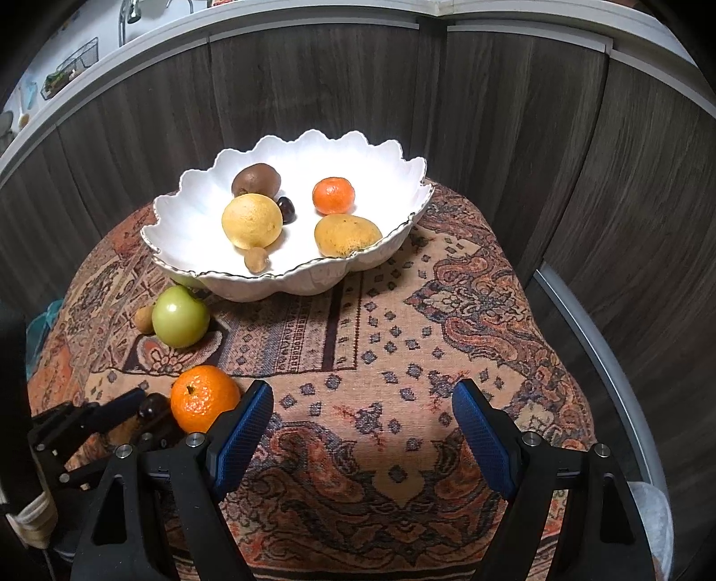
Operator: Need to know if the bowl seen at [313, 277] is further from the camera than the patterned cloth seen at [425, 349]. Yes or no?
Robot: No.
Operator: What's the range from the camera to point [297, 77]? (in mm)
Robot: 367 mm.
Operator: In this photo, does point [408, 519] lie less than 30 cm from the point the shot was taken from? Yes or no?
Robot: Yes.
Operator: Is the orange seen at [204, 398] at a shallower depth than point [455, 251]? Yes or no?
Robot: Yes.
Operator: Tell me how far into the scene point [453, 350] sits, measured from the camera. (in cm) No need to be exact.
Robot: 19 cm.
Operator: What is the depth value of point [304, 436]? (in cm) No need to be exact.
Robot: 15 cm.
